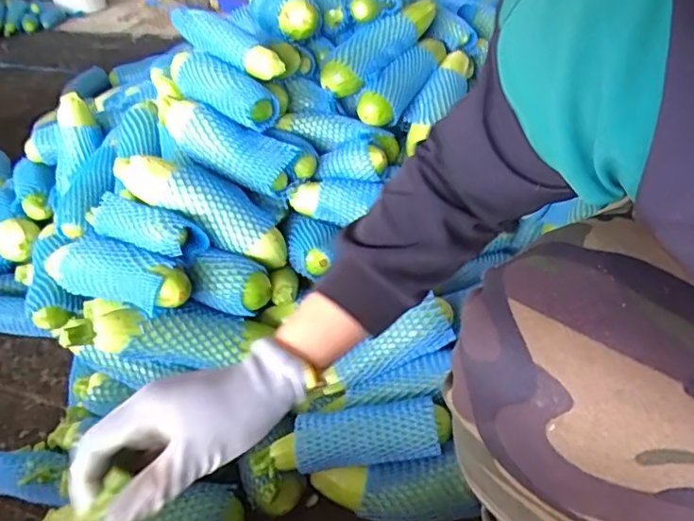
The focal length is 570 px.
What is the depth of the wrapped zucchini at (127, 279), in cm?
74.9
